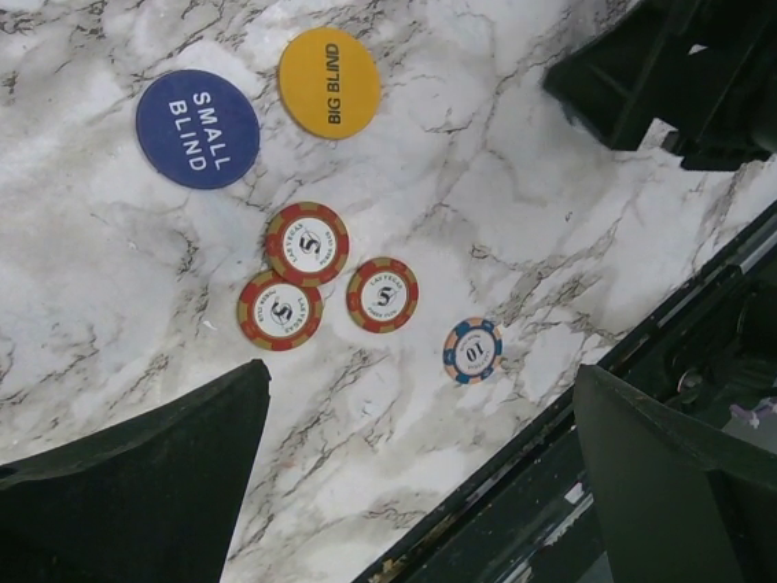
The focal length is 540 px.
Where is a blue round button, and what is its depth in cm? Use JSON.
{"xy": [196, 120], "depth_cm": 22.1}
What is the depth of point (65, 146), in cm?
20.2
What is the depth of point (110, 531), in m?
0.08
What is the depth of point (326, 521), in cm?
29.5
